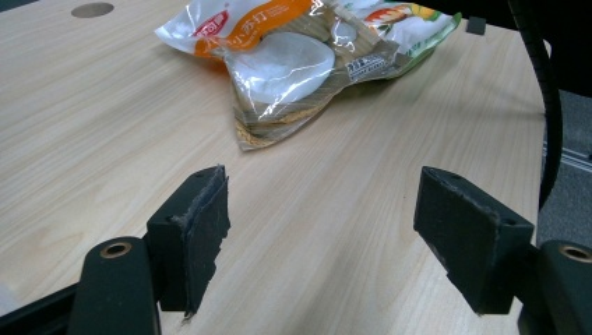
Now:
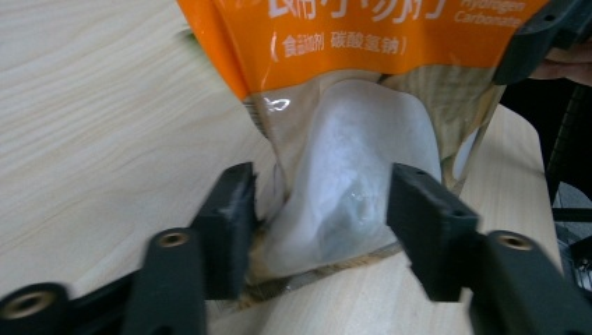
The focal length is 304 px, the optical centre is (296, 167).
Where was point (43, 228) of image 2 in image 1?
[172, 132]
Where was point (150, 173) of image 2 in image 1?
[221, 105]
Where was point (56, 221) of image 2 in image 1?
[177, 129]
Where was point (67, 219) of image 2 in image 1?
[182, 128]
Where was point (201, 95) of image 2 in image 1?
hidden
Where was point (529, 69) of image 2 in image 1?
out of view
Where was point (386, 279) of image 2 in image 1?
[376, 147]
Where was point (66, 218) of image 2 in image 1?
[182, 128]
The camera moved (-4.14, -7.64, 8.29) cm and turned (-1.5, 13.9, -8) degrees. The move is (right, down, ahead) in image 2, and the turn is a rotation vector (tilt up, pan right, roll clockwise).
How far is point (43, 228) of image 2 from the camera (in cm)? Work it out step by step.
Same point in image 1: (172, 132)
Lens distortion: small
With the camera's turn undone = (172, 132) rotated by (1.5, -13.9, 8) degrees = (82, 93)
Shift in y = 93 - 228 = -135 px
Pixels from centre = 93 - 167 = -74 px
Depth = (focal length * move down - pixels from centre * move ahead) / shift = (304 * (-7.64) - (-74) * 8.29) / (-135) = (-2322.56 - (-613.46)) / (-135) = -1709.1 / (-135) = 12.7 cm
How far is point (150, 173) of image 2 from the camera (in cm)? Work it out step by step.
Same point in image 1: (221, 105)
Lens distortion: small
With the camera's turn undone = (221, 105) rotated by (1.5, -13.9, 8) degrees = (147, 74)
Shift in y = 74 - 173 = -99 px
Pixels from centre = 74 - 167 = -93 px
Depth = (focal length * move down - pixels from centre * move ahead) / shift = (304 * (-7.64) - (-93) * 8.29) / (-99) = (-2322.56 - (-770.97)) / (-99) = -1551.59 / (-99) = 15.7 cm
